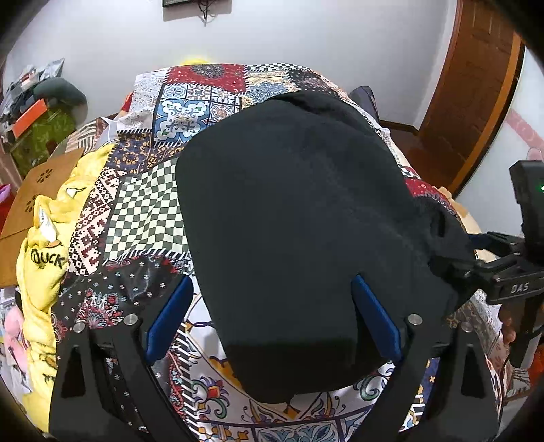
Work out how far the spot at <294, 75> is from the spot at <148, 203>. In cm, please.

Roughly 59.4 cm

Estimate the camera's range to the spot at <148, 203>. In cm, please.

Roughly 31.4 cm

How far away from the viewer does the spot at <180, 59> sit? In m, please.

Roughly 0.925 m

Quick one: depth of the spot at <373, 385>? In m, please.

Roughly 0.125 m

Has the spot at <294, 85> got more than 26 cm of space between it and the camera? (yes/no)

Yes

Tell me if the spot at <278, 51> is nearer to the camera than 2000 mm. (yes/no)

Yes

